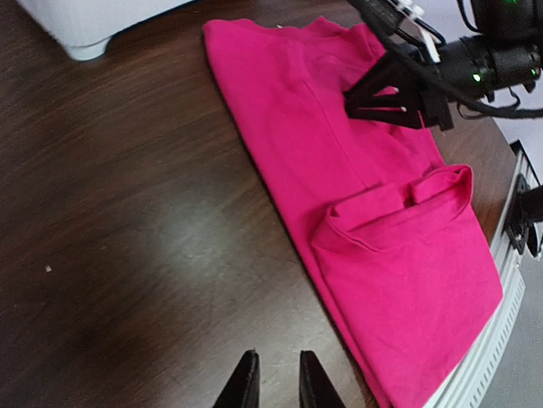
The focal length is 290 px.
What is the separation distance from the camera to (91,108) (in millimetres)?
202

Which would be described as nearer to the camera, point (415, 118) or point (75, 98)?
point (75, 98)

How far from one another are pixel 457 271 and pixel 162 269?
297 millimetres

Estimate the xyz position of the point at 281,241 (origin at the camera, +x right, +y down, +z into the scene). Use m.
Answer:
(0.008, 0.029, 0.225)

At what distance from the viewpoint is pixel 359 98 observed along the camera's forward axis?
25.8 centimetres

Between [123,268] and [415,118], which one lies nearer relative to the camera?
[123,268]

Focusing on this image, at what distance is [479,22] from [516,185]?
42.3 centimetres

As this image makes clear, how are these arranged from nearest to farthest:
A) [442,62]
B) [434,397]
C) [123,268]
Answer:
[123,268], [442,62], [434,397]

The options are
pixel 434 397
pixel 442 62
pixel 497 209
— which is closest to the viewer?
pixel 442 62

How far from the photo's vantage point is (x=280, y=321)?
20.4 cm

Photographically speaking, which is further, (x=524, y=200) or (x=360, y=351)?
(x=524, y=200)

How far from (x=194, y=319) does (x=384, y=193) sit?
19.5cm

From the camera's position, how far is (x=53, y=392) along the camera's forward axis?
0.130 m

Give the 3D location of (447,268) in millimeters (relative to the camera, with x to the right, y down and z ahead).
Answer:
(189, 68, 267)

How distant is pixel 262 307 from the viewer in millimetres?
203

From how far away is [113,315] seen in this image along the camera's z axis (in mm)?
165

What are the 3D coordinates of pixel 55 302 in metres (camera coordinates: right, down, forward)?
(-0.147, 0.065, 0.152)

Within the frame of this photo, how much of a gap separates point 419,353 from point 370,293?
0.281 feet

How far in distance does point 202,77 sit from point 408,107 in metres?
0.191

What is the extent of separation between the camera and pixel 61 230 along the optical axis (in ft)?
0.552

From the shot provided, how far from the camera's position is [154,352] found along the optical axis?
166mm

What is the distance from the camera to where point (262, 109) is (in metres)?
0.251

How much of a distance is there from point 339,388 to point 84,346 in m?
0.197
